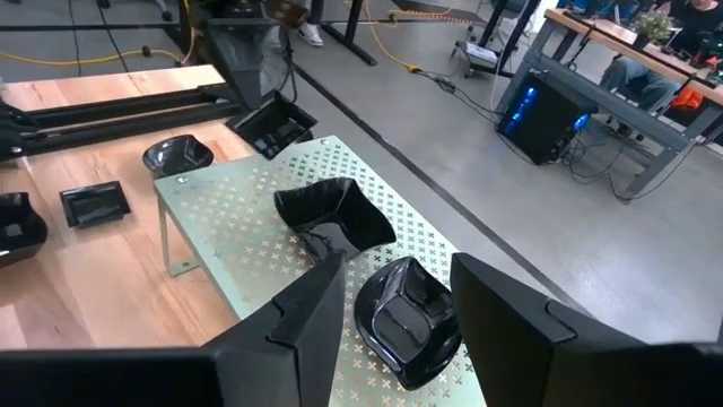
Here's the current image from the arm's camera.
Report the point-to-point distance between the rounded plate at (403, 314) and the point at (341, 269).

0.217 m

Report the point-to-point distance between the point at (603, 258) and the wavy plate at (333, 217).

2.289 m

Report the point-to-point distance between the point at (608, 44) and the point at (38, 176).

3.003 m

Report the point-to-point distance between the point at (677, 241) and the point at (11, 269).

3.240 m

Which lies at a shorter distance from the camera: the point at (38, 176) or the rounded plate at (403, 314)?

The rounded plate at (403, 314)

What is the distance between the camera and the point at (356, 45)?

3.279 m

At what distance from the camera does the point at (11, 269) appear?

0.379 m

